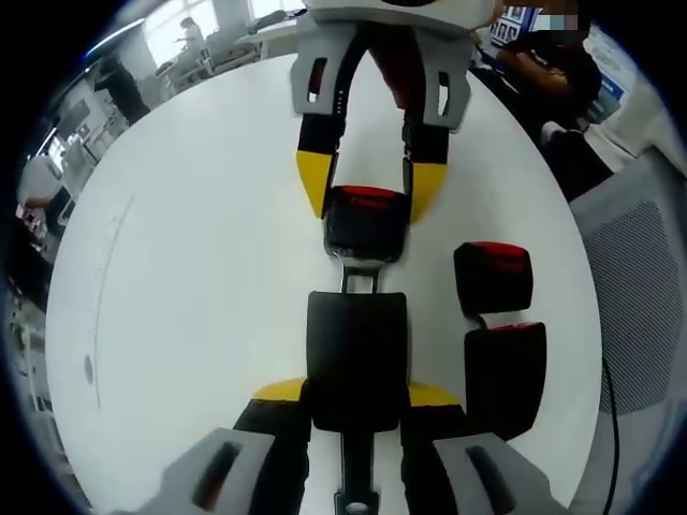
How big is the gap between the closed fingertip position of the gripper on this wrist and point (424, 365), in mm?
40

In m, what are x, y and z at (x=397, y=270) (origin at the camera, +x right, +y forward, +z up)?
(0.029, 0.143, 0.002)

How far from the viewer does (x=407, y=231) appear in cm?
15.2

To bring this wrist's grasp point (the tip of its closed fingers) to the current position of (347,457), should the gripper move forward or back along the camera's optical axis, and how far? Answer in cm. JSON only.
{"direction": "back", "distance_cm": 2.8}

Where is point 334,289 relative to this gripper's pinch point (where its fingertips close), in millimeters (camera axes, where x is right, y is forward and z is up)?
(-15, 24, 49)

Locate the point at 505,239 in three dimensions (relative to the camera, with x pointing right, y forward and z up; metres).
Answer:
(0.122, 0.151, 0.027)

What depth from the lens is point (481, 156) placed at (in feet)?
0.60

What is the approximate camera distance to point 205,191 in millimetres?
169

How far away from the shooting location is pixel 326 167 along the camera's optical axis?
11.6 centimetres

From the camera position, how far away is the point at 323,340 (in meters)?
0.10

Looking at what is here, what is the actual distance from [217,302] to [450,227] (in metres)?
0.17

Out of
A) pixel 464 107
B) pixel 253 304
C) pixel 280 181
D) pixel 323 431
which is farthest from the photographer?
pixel 280 181

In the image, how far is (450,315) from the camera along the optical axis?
13.3 cm

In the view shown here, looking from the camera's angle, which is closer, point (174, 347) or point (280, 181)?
point (174, 347)

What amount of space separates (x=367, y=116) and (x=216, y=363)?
0.858ft

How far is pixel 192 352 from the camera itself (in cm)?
12.4

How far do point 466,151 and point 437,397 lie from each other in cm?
21.7

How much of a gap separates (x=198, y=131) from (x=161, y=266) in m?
0.20

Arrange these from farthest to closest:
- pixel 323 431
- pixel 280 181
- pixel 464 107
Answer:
pixel 280 181 > pixel 323 431 > pixel 464 107

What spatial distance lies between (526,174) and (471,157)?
7.5 centimetres

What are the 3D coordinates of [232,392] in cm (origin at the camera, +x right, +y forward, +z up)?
(-7.7, 11.7, -7.6)

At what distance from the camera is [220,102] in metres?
0.24

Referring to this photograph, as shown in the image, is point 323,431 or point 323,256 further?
point 323,256

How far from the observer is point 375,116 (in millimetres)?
199

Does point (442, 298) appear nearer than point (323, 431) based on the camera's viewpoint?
No

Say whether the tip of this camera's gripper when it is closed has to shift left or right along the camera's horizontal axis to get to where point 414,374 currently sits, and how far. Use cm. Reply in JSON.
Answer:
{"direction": "right", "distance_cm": 3.3}

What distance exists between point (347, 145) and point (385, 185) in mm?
58
